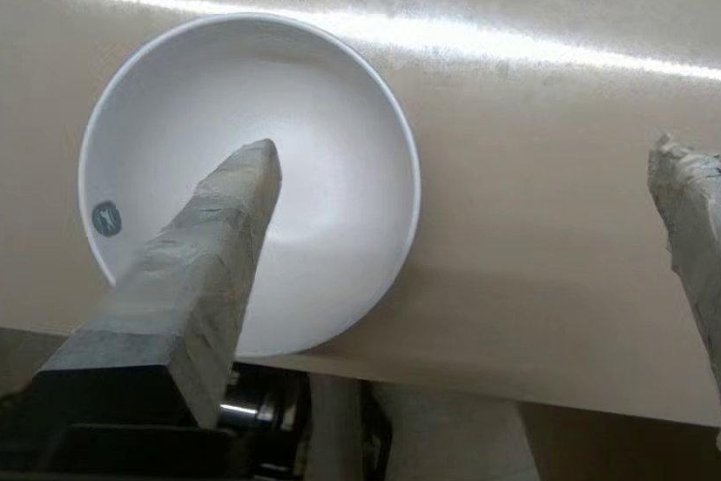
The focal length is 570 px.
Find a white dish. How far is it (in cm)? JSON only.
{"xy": [245, 77], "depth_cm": 21.8}
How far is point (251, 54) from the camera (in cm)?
20.9
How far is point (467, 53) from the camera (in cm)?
24.5
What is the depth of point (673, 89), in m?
0.244
